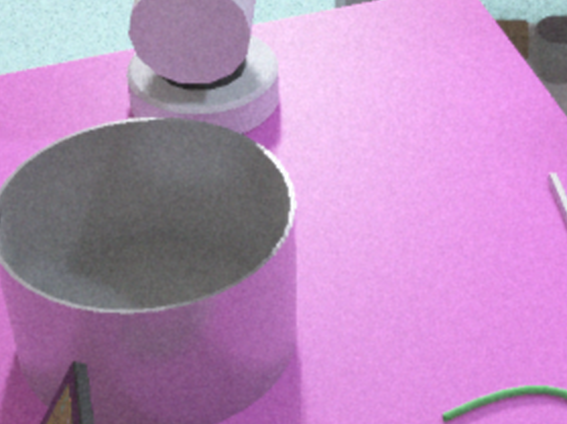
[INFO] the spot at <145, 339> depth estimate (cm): 101.5
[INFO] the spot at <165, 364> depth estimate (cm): 103.1
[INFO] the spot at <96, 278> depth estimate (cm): 119.1
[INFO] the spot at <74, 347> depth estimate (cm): 103.2
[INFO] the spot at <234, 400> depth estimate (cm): 107.8
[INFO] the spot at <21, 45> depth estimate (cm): 288.7
